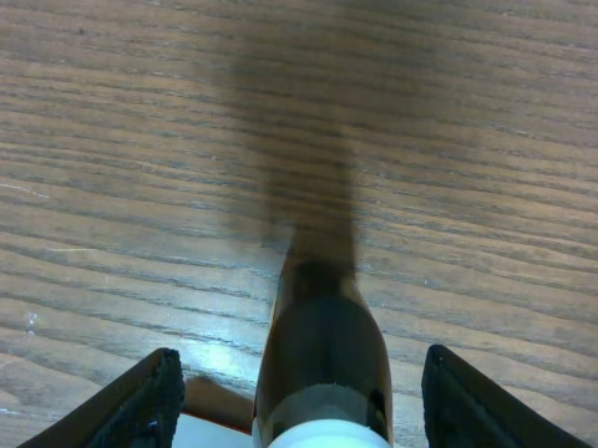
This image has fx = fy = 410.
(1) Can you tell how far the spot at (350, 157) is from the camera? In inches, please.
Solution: Roughly 6.3 inches.
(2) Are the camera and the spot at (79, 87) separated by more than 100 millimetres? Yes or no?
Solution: Yes
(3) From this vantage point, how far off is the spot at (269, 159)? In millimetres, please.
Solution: Its depth is about 159 millimetres.
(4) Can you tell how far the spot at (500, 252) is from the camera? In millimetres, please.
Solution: It's 164 millimetres away.
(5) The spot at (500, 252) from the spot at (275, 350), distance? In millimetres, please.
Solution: The distance is about 110 millimetres.
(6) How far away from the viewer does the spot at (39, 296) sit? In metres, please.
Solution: Its depth is about 0.164 metres.
